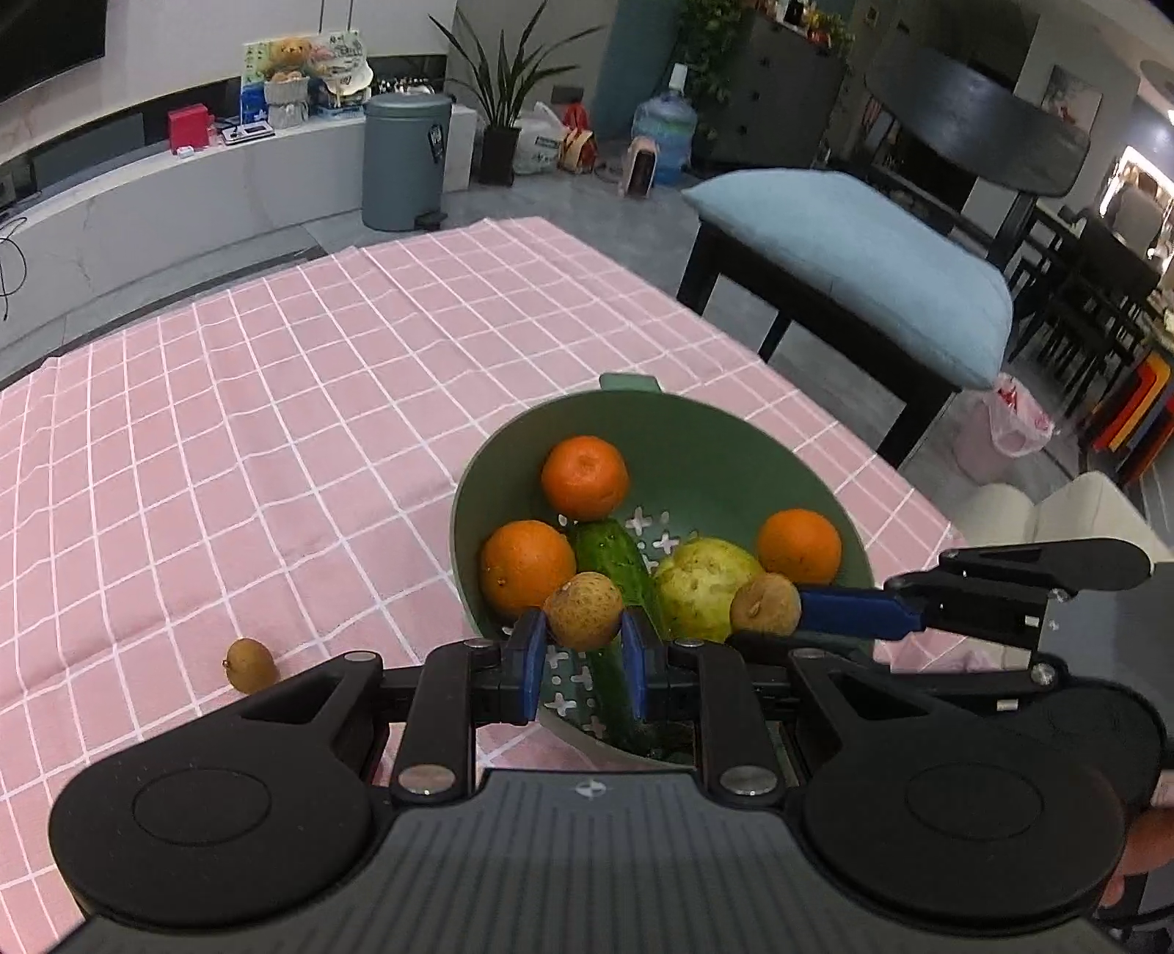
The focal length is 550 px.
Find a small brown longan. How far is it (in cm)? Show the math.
Position in the image: (585, 620)
Endpoints: (555, 638), (618, 588)
Size in the image = √((618 - 555)² + (638 - 588)²) = 80 px
Physical size ≈ 2.2 cm
Distance = focal length × physical size / size in the image = 550 × 2.2 / 80 = 15.1 cm
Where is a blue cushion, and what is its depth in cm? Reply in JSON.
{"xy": [866, 257], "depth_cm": 52.4}
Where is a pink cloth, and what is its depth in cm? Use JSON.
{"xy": [256, 411], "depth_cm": 33.2}
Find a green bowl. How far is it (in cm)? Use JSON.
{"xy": [705, 440], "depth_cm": 30.3}
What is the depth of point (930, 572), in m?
0.17
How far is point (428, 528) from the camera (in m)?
0.30
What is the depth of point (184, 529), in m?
0.26
